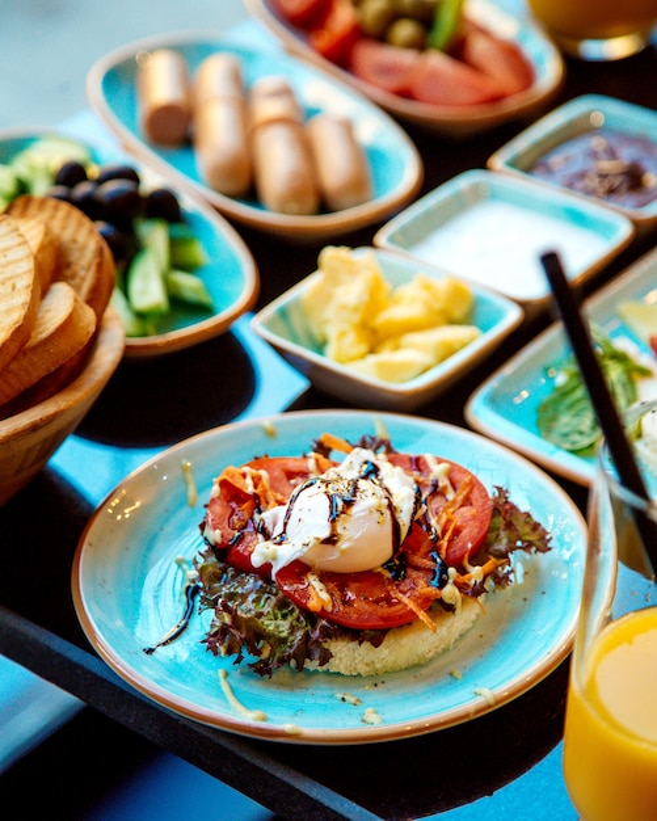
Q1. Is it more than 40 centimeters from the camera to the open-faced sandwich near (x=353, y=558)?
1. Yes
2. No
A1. 1. Yes

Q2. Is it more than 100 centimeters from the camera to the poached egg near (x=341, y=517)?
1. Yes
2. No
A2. 2. No

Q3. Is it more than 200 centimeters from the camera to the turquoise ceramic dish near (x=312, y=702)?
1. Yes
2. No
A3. 2. No

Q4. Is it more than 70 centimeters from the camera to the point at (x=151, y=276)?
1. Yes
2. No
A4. 1. Yes

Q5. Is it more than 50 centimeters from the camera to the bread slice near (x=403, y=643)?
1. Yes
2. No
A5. 1. Yes

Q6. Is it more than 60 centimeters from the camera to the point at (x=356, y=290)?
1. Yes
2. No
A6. 1. Yes

